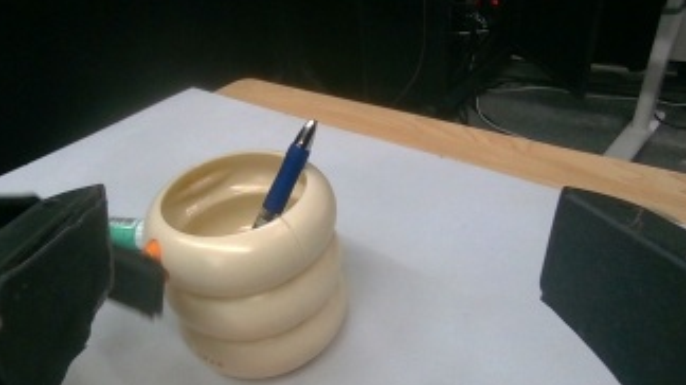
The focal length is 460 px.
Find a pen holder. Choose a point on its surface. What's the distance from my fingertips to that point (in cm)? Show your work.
Where the fingertips would meet: pixel (315, 206), depth ≈ 11.2 cm
Pen holder: pixel (246, 265), depth ≈ 20.7 cm
Ahead = object depth - fingertip depth = 20.7 - 11.2 = 9.5 cm
Right of the fingertips ≈ -2.3 cm
Down from the fingertips ≈ 3.2 cm
Distance = √(ahead² + right² + down²) = √(9.5² + (-2.3)² + 3.2²) = 10.3 cm
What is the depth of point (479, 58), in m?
1.815
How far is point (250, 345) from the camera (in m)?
0.235
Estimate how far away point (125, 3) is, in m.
1.123
